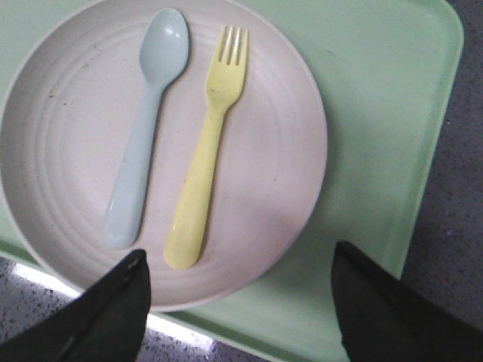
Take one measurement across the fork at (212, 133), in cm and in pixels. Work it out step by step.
Physical size ~ 16.8 cm
Opposite edges: (179, 269), (239, 27)
Size in pixels = sqrt((239 - 179)**2 + (269 - 27)**2) = 249 px
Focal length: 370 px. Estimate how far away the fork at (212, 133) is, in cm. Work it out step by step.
Depth = focal length * physical size / size in pixels = 370 * 16.8 / 249 = 25.0 cm
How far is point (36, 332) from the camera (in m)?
0.072
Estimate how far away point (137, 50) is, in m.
0.261
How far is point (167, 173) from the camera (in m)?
0.247
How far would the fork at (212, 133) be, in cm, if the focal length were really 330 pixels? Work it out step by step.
Depth = focal length * physical size / size in pixels = 330 * 16.8 / 249 = 22.3 cm
